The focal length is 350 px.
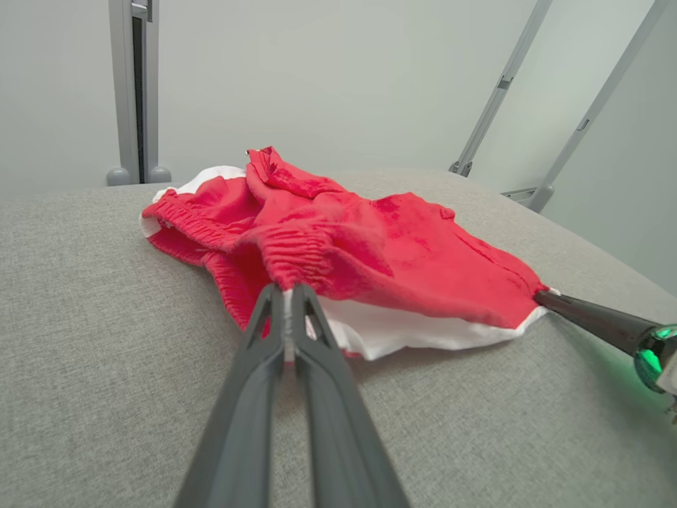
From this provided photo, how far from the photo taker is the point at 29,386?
13.1 centimetres

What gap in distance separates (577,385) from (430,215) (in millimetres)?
169

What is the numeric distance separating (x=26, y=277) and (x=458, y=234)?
341 mm

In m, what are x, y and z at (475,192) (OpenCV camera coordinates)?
(0.215, -0.097, 0.582)

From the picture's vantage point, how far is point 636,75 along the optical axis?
980mm

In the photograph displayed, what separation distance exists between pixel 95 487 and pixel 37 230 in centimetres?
19.3

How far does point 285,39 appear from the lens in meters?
0.63

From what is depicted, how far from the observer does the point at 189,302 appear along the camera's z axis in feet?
0.65

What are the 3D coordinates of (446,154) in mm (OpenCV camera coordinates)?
(335, -313, 1154)

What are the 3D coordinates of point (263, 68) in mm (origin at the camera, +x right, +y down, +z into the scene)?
(-138, -341, 638)

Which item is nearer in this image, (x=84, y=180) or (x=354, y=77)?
(x=84, y=180)

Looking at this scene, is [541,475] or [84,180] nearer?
[541,475]

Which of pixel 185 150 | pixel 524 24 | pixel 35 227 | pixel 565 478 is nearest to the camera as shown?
pixel 565 478

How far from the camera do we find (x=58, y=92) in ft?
1.50

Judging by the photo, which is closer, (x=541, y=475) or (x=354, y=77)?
(x=541, y=475)

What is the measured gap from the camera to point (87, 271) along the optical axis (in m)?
0.20

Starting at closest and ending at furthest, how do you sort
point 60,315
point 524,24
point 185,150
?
point 60,315 → point 185,150 → point 524,24

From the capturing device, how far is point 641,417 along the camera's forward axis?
24.6cm

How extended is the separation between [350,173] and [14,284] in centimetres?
41.2

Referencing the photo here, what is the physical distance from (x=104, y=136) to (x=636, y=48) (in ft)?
4.27

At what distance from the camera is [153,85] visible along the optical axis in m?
0.54

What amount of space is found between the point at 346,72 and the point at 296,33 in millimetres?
149

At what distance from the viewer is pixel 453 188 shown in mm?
571
